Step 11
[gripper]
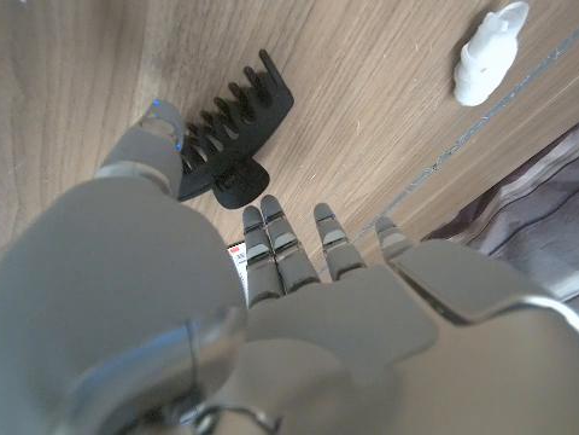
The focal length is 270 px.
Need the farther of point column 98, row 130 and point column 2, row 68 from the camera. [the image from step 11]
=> Point column 98, row 130.
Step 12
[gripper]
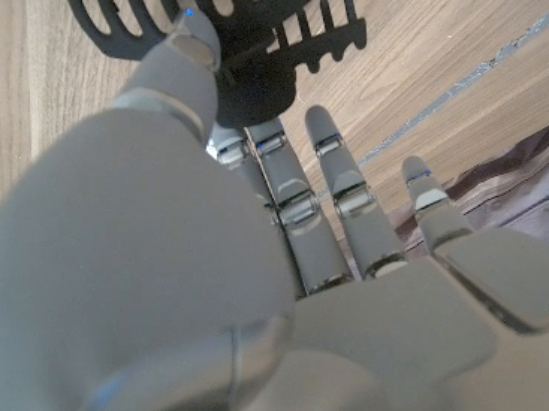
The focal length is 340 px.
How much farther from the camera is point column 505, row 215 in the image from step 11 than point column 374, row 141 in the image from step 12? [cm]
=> 10.0cm.
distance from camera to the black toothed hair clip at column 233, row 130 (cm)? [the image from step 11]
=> Around 17.3cm.
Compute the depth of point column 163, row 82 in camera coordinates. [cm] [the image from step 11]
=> Around 15.7cm.
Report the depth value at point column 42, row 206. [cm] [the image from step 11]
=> Around 19.1cm.
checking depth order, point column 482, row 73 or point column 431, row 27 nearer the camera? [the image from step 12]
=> Point column 431, row 27.
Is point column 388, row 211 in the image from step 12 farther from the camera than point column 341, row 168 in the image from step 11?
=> Yes.
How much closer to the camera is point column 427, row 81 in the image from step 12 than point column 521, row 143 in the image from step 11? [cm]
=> 9.7cm.
